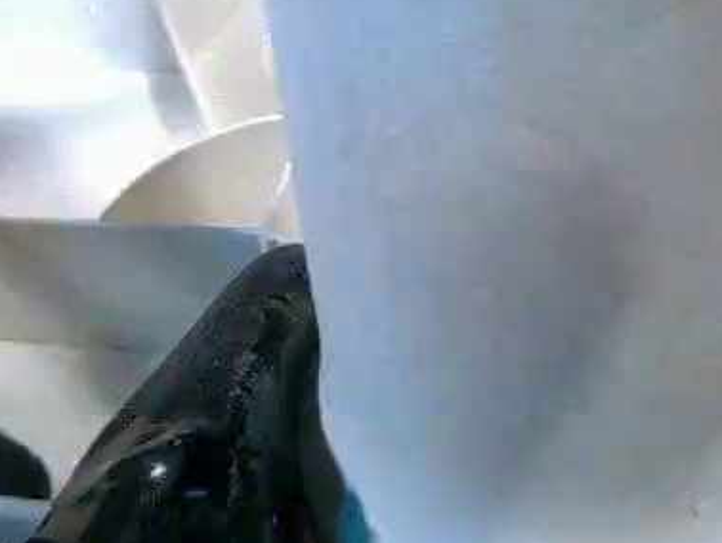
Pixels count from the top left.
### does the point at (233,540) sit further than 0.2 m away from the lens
Nope

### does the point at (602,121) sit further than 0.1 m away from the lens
Nope

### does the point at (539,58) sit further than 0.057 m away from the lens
Nope

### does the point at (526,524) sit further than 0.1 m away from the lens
Nope

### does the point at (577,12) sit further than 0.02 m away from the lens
Yep

